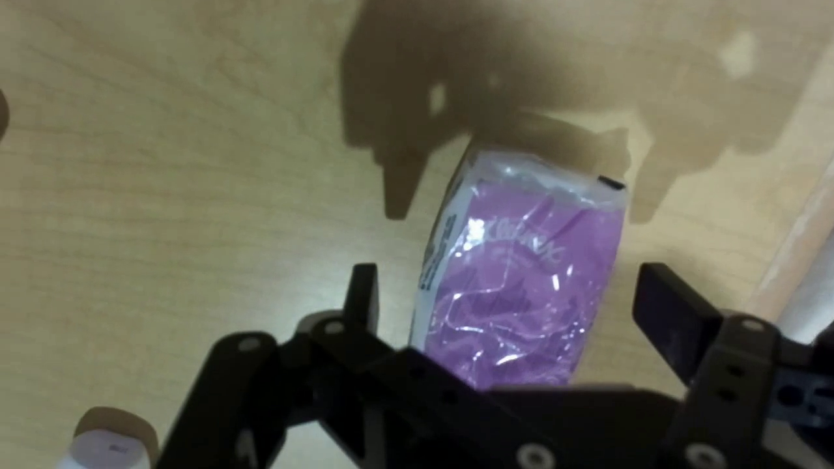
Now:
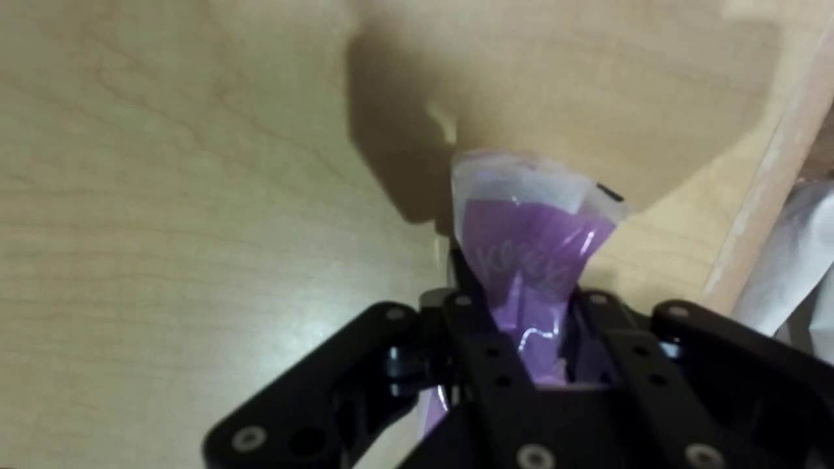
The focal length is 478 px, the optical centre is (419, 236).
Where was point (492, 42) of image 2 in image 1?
[576, 48]
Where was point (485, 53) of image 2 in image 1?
[569, 59]
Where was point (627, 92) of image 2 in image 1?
[700, 98]
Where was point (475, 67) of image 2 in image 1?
[558, 71]
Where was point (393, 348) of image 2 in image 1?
on the gripper
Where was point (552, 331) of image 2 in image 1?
moved
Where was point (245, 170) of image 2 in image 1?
[343, 157]
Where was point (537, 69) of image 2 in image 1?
[616, 74]
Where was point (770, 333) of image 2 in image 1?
[818, 333]
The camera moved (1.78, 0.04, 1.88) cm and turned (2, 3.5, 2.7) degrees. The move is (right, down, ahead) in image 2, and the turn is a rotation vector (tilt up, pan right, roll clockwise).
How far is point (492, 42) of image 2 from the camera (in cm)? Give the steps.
Match in image 1: (576, 48)
Lens distortion: small
Without the rotation = (576, 48) rotated by (-2, -3.5, -2.7) degrees = (534, 64)
Shift in x = 534 - 492 = 42 px
Pixels from centre = 534 - 419 = 115 px
Depth = (focal length * move right - pixels from centre * move ahead) / shift = (478 * 1.78 - 115 * 1.88) / 42 = (850.84 - 216.2) / 42 = 634.64 / 42 = 15.1 cm
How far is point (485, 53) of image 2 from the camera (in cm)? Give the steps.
Match in image 1: (569, 59)
Lens distortion: small
Without the rotation = (569, 59) rotated by (-2, -3.5, -2.7) degrees = (528, 74)
Shift in x = 528 - 485 = 43 px
Pixels from centre = 528 - 419 = 109 px
Depth = (focal length * move right - pixels from centre * move ahead) / shift = (478 * 1.78 - 109 * 1.88) / 43 = (850.84 - 204.92) / 43 = 645.92 / 43 = 15.0 cm
